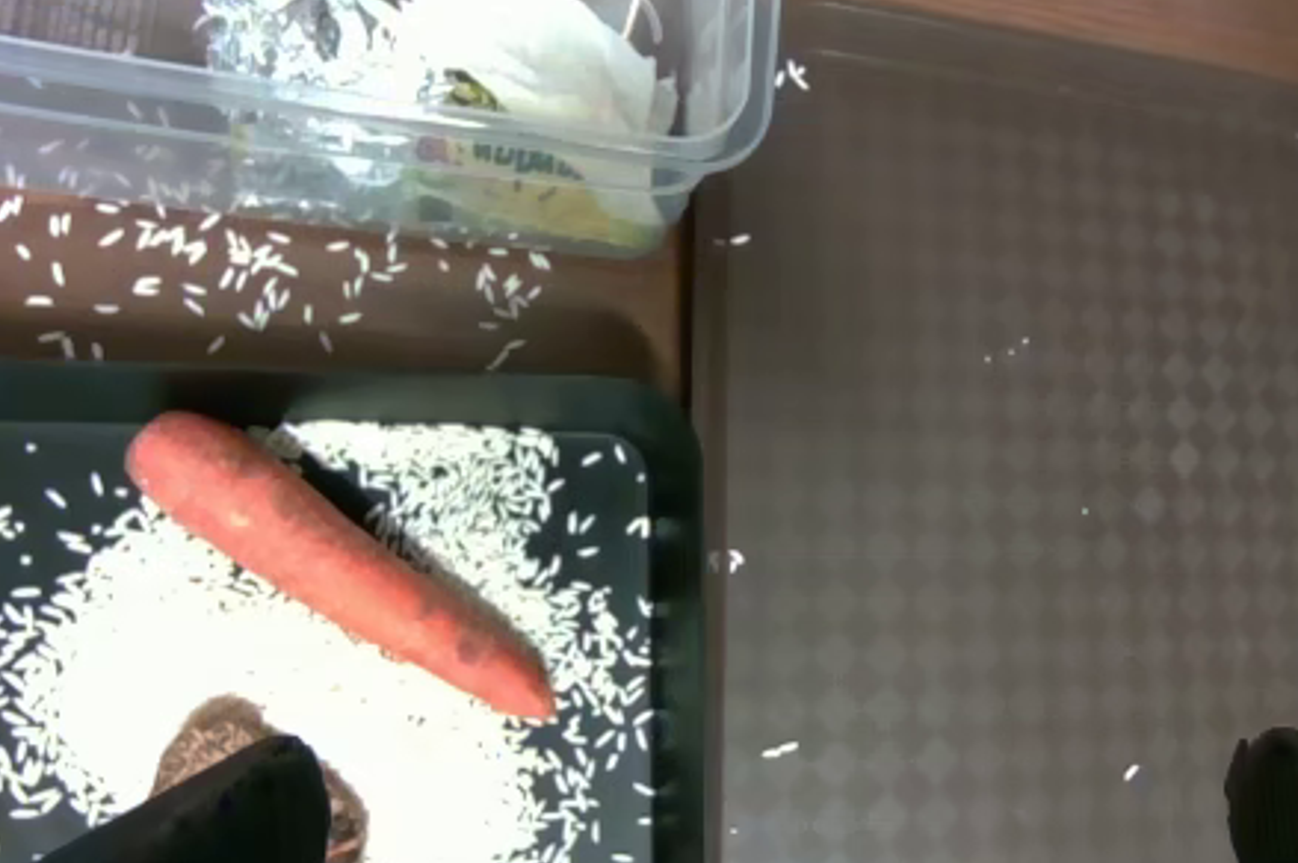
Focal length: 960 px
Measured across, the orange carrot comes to 0.9 in.
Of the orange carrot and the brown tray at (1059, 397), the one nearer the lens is the orange carrot.
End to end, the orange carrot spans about 5.2 in.
